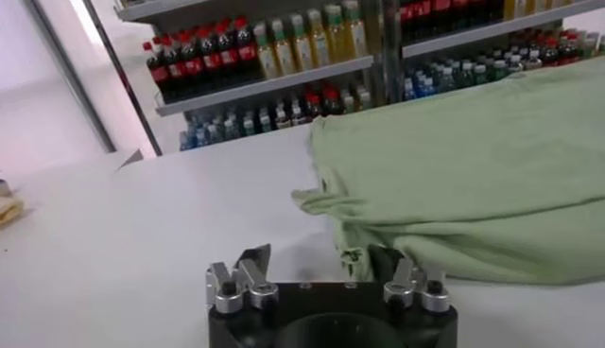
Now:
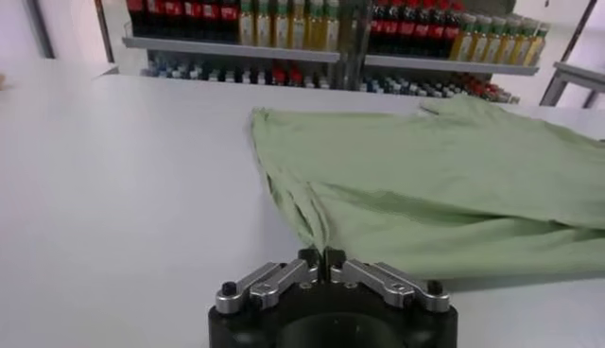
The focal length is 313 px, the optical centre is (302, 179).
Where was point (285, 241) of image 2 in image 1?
out of view
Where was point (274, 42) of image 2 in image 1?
[299, 65]
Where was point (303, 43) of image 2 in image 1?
[330, 57]
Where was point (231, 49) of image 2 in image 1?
[258, 87]
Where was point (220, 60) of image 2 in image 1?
[251, 100]
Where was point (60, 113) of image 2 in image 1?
[70, 236]
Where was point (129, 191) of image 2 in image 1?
out of view
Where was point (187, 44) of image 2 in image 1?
[215, 96]
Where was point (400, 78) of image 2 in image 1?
[448, 60]
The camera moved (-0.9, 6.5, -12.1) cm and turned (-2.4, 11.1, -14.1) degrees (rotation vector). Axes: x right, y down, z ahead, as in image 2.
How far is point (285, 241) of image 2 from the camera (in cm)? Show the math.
In image 1: out of view, so can't triangulate
Depth ≈ 26.7 cm
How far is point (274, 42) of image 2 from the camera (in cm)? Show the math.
In image 1: (299, 65)
Lens distortion: small
With the camera's turn undone = (299, 65) rotated by (2.4, -11.1, 14.1) degrees = (268, 44)
Disparity in x = 268 - 274 = -6 px, too small to triangulate
Depth ≈ 131.5 cm
